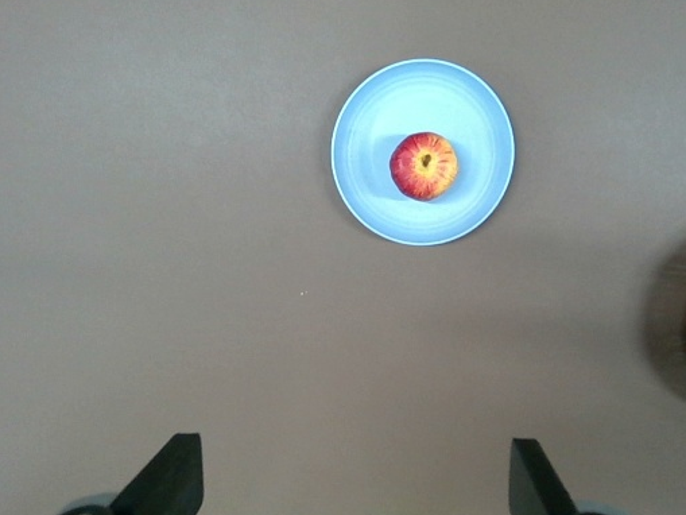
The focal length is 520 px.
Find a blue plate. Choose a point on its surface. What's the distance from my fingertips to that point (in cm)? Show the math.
Where the fingertips would meet: pixel (356, 469), depth ≈ 16.4 cm
Blue plate: pixel (481, 130), depth ≈ 57.6 cm
Forward = object depth − fingertip depth = 57.6 − 16.4 = 41.2 cm
Right of the fingertips ≈ 11.2 cm
Down from the fingertips ≈ -21.9 cm
Total distance = √(forward² + right² + down²) = √(41.2² + 11.2² + (-21.9)²) = 48.0 cm
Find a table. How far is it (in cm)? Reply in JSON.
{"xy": [356, 507], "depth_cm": 68.2}
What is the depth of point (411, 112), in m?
0.578
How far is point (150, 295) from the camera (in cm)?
63.0
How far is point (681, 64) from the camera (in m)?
0.569
